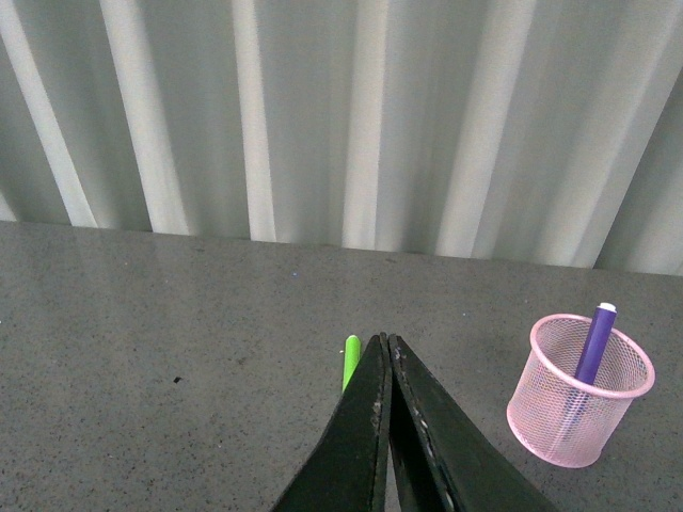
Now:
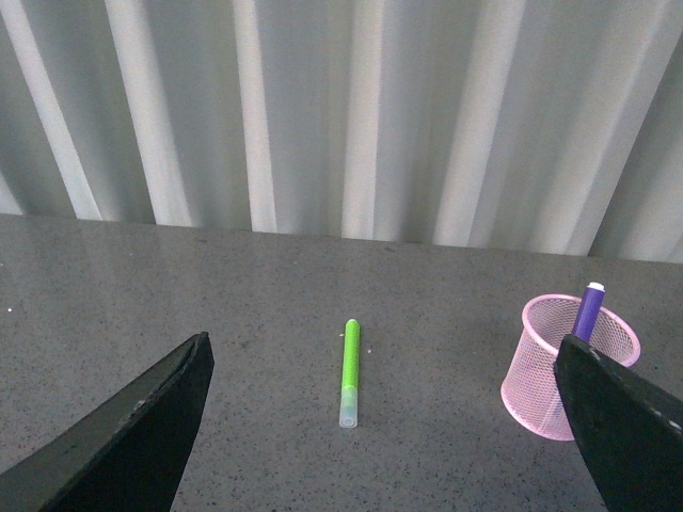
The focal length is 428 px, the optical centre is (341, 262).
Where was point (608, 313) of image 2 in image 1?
[620, 334]
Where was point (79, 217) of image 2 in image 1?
[74, 224]
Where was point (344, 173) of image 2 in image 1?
[345, 181]
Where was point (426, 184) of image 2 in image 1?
[429, 193]
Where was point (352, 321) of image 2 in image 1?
[353, 337]
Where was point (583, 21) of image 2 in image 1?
[592, 29]
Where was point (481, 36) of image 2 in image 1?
[488, 44]
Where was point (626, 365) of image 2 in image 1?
[641, 393]
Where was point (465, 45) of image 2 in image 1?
[471, 52]
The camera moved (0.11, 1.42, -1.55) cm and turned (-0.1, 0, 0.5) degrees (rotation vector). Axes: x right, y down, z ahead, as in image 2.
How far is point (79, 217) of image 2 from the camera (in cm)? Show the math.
In image 1: (74, 224)
Lens distortion: small
With the camera's turn undone = (74, 224) rotated by (0.1, 0, -0.5) degrees = (74, 226)
Disparity in y = 226 - 217 = 9 px, too small to triangulate
Depth by eye ≈ 69.7 cm
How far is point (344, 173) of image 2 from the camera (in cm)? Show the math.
In image 1: (345, 181)
Lens distortion: small
With the camera's turn undone = (345, 181) rotated by (0.1, 0, -0.5) degrees = (344, 180)
Disparity in y = 180 - 173 = 7 px, too small to triangulate
Depth by eye ≈ 63.8 cm
